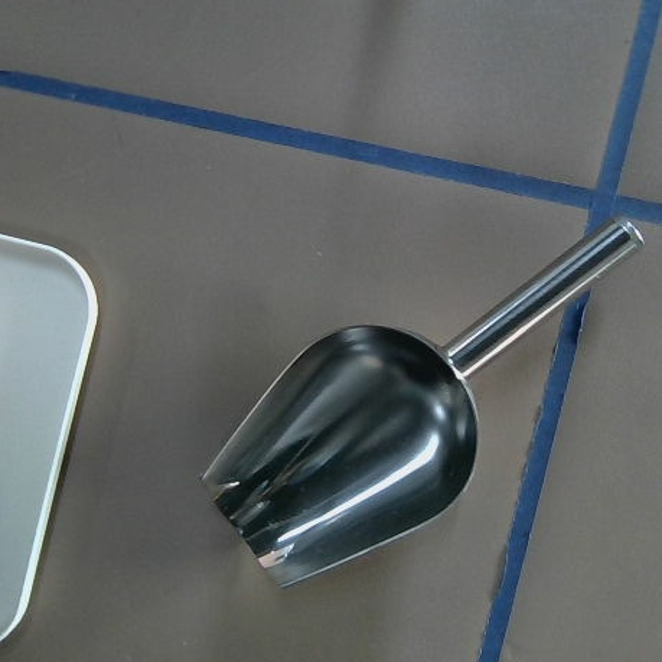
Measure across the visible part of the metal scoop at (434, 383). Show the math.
Real size ≈ 23.9 cm
Endpoints: (238, 531), (637, 232)
Apparent size = √((637 − 238)² + (531 − 232)²) = 499 px
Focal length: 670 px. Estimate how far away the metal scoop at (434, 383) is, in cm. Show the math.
Distance = focal length × real size / apparent size = 670 × 23.9 / 499 = 32.1 cm
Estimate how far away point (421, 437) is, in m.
0.31
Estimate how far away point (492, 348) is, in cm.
29.4
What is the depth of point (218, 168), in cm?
35.7
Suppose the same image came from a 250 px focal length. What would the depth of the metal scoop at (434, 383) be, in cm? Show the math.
Distance = focal length × real size / apparent size = 250 × 23.9 / 499 = 12.0 cm
